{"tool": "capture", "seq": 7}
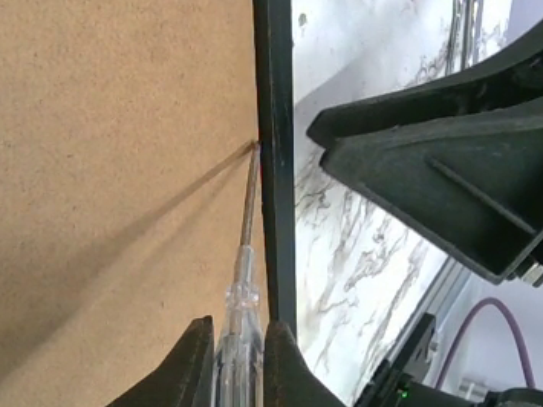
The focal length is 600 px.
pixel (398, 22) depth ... 32.5 cm
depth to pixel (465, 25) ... 43.0 cm
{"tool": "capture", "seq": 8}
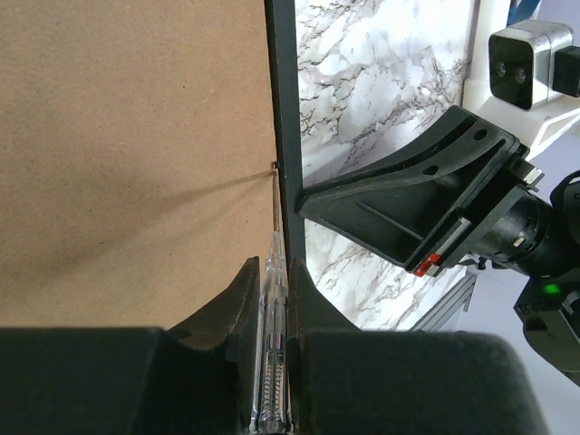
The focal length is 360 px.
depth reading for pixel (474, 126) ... 20.8 cm
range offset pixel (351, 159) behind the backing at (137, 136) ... 12.6 cm
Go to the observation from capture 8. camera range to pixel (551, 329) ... 25.2 cm
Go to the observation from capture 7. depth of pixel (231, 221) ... 20.6 cm
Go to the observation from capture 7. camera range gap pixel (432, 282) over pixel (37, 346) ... 38.8 cm
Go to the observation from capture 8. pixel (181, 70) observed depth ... 15.3 cm
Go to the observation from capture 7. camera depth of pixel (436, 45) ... 38.7 cm
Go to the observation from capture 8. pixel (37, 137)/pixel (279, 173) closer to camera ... Pixel (37, 137)
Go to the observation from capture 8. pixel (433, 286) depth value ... 54.2 cm
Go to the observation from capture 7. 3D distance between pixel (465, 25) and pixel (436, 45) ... 5.9 cm
